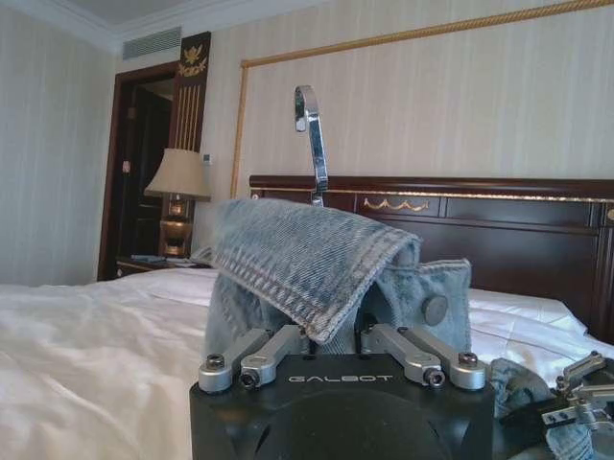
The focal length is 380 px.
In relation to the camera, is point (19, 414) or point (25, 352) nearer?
point (19, 414)

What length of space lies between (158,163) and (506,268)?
3.079 meters

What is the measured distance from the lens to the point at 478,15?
1.817 metres

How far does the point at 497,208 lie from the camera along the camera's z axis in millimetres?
1735

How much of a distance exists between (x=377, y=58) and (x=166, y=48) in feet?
5.958

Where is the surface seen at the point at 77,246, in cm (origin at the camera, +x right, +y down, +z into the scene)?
(-193.2, 9.7, 317.9)

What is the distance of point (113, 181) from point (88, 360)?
9.983 feet

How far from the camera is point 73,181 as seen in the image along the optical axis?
3.108 m

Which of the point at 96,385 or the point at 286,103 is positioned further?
the point at 286,103

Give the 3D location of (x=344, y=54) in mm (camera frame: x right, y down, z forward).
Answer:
(219, -1035, 2149)

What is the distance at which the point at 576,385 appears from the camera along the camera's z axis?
362 mm

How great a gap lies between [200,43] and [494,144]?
7.030 ft

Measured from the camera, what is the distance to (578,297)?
1.576 m

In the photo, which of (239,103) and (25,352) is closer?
(25,352)

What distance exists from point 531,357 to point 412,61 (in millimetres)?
1643

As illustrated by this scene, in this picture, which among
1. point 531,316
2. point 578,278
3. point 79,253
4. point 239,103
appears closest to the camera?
point 531,316

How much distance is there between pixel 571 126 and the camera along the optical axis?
63.99 inches

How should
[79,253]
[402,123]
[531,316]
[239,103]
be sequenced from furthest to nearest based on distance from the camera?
[79,253]
[239,103]
[402,123]
[531,316]

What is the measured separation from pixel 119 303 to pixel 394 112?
1.600 meters

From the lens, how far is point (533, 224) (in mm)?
1664

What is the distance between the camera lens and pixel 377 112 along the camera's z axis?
205.2 cm

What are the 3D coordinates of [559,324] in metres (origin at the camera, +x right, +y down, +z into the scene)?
(0.826, 0.291, 1.220)

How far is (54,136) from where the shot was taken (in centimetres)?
295.6
